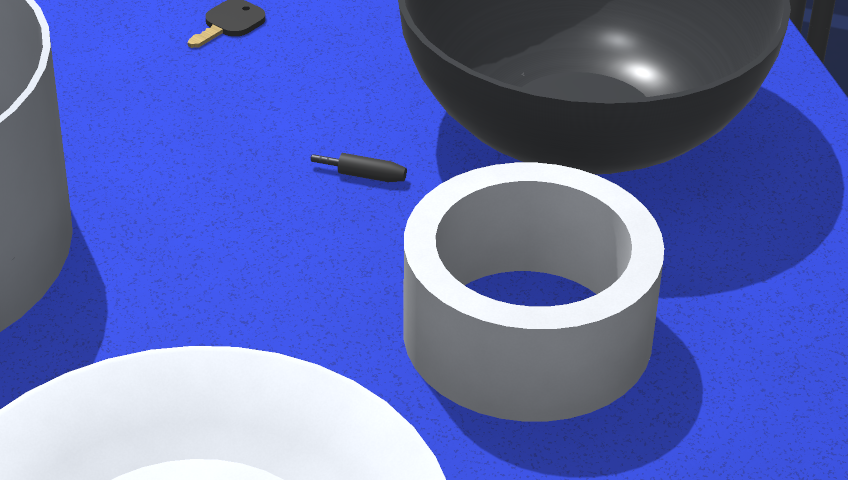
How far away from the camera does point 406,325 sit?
2.240 ft

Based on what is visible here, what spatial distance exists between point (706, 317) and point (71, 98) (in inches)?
12.64

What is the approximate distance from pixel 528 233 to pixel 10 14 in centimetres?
23.7

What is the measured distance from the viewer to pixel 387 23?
34.49 inches

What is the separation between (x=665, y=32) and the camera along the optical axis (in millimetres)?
835

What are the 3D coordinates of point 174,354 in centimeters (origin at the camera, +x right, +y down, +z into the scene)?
(-9.4, 4.3, 65.5)

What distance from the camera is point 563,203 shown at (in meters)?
0.702

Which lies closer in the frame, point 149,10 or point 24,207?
point 24,207

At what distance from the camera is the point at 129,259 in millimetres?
732

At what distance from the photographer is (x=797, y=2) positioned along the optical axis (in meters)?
1.852

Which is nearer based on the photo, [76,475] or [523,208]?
[76,475]

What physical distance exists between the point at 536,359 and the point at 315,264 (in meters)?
0.130

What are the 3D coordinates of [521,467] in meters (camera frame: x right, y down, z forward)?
(0.036, 0.085, 0.643)

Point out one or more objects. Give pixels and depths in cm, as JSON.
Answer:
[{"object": "bowl", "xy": [597, 68], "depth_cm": 83.8}]

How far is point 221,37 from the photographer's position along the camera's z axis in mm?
864

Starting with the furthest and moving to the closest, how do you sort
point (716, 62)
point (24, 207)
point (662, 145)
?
point (716, 62)
point (662, 145)
point (24, 207)

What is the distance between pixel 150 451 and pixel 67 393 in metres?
0.038

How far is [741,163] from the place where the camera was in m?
0.789
